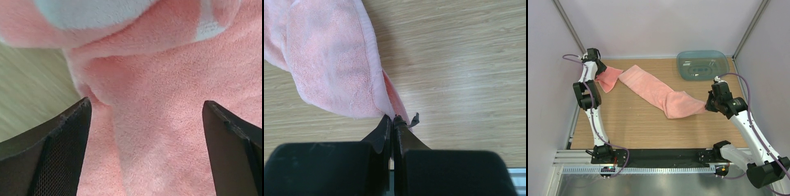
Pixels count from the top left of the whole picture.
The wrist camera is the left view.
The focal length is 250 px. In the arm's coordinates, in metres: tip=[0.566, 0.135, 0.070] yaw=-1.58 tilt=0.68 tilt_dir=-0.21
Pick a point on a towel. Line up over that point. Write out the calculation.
Towel: pixel (167, 86)
Spot straight below the gripper: (142, 92)
Gap right in the image ≈ 0.019 m
Gap up in the image ≈ 0.002 m
Image right, in the arm's axes = (cos(yaw), sin(yaw)) = (cos(-1.58), sin(-1.58)) = (-0.009, -1.000)
Image up, in the arm's axes = (-sin(yaw), cos(yaw)) = (1.000, -0.009)
Move = gap right * image right + gap up * image up = 0.019 * (-0.009, -1.000) + 0.002 * (1.000, -0.009) = (0.002, -0.019) m
Target = tip + move = (0.566, 0.135) + (0.002, -0.019) = (0.568, 0.116) m
Length of the move = sqrt(0.002^2 + (-0.019)^2) = 0.019 m
Already lined up (within 0.02 m)? 0.019 < 0.02, so yes
